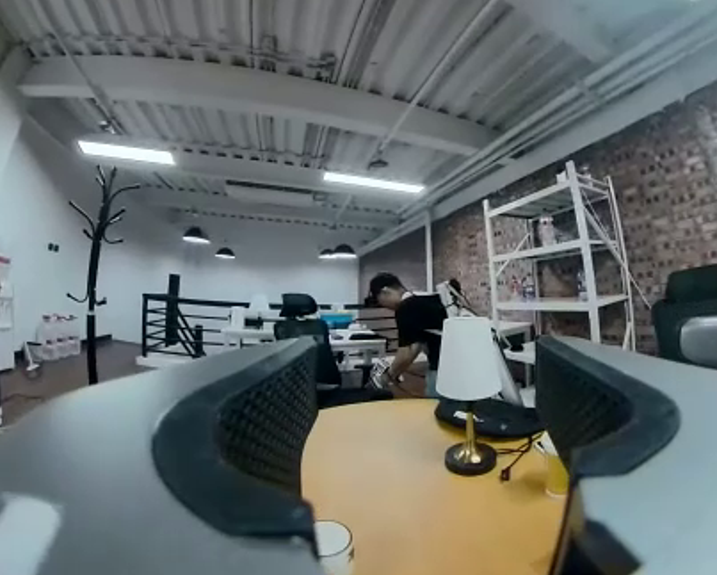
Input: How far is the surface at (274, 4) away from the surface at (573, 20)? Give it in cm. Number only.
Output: 200.9
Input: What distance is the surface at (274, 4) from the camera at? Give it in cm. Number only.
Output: 117.6
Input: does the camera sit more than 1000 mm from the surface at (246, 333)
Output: yep
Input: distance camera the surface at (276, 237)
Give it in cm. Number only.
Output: 510.1
